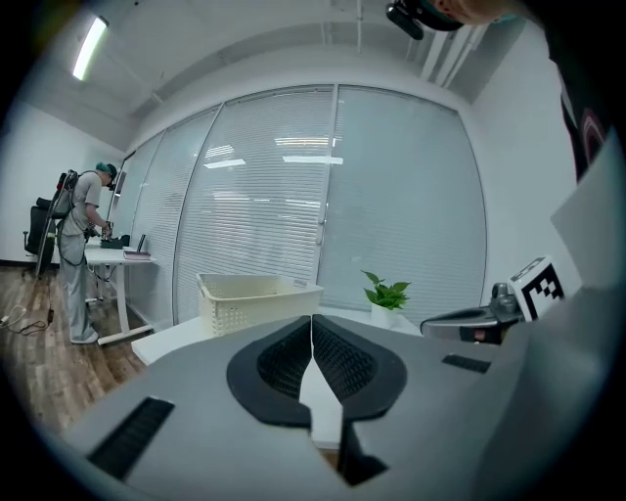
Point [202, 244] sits 86.3 centimetres from the camera.
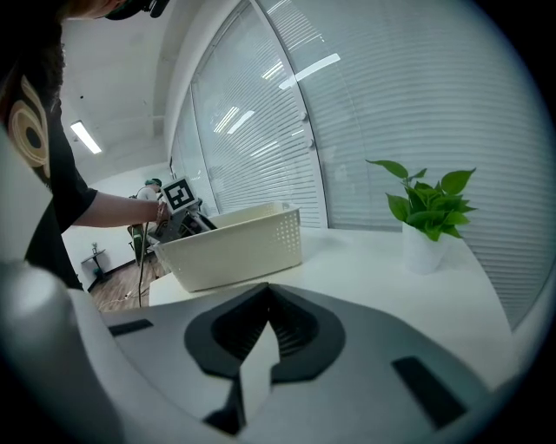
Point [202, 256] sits 25.1 centimetres from the camera.
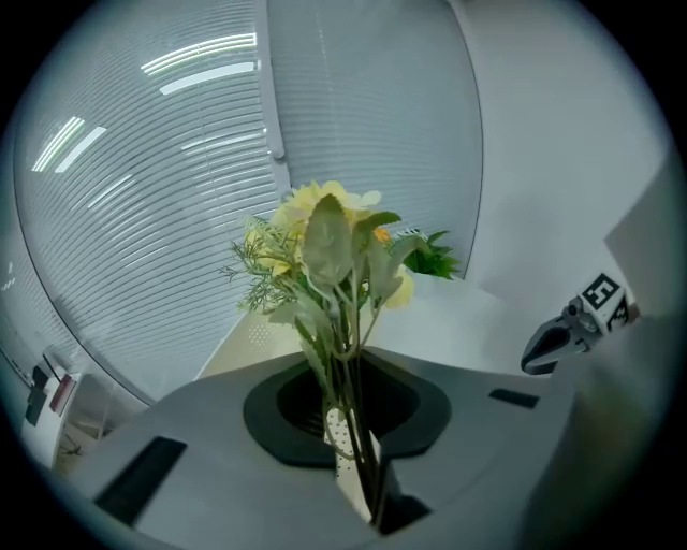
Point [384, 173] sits 46.6 centimetres from the camera.
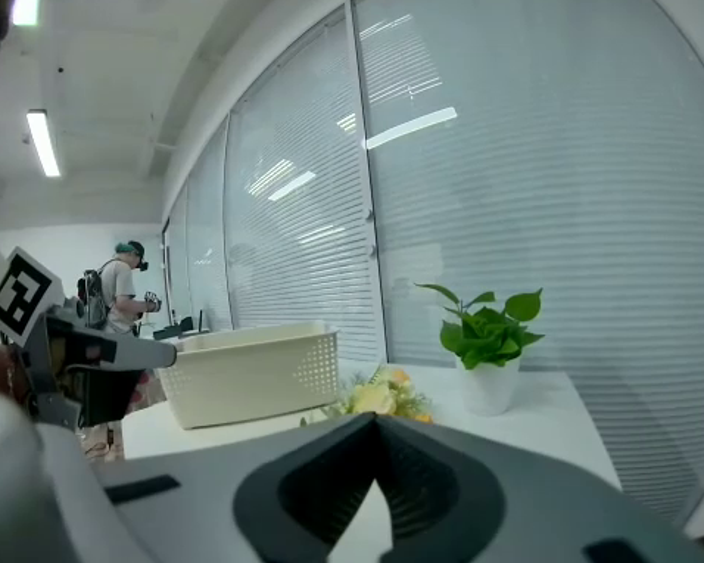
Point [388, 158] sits 61.3 centimetres from the camera.
